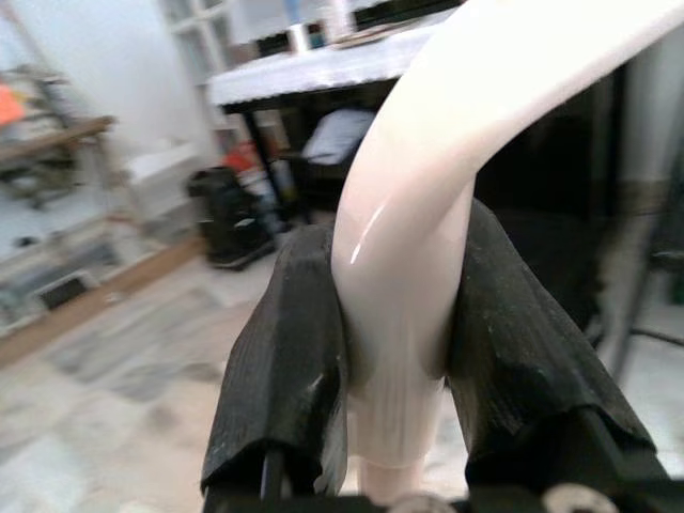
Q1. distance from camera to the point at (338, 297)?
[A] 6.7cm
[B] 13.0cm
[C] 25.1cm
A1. [A] 6.7cm

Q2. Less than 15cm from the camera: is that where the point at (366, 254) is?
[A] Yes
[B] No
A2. [A] Yes

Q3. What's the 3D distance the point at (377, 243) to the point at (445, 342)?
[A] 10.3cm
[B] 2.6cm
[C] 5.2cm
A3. [B] 2.6cm

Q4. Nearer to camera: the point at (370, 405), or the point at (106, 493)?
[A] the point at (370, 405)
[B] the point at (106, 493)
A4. [A] the point at (370, 405)

